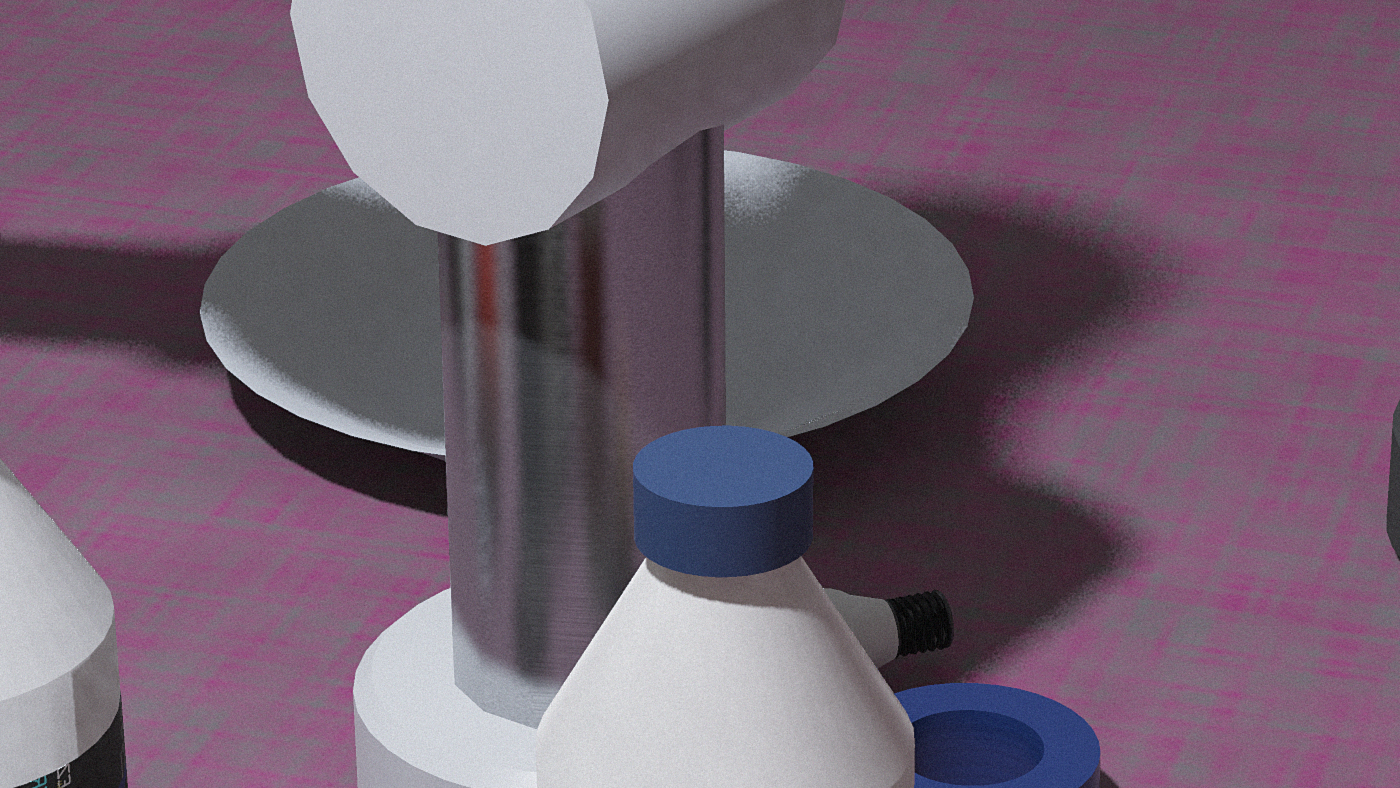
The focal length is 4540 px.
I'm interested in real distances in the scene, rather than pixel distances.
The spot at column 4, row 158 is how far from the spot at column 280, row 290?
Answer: ~16.0 centimeters
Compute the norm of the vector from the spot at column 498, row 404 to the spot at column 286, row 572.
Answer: ~18.1 centimeters
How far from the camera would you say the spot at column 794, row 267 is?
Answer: ~121.7 centimeters
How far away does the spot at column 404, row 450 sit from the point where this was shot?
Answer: ~114.3 centimeters
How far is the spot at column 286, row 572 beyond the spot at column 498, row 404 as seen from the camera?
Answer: ~16.6 centimeters
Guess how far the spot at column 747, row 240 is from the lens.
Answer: ~123.0 centimeters
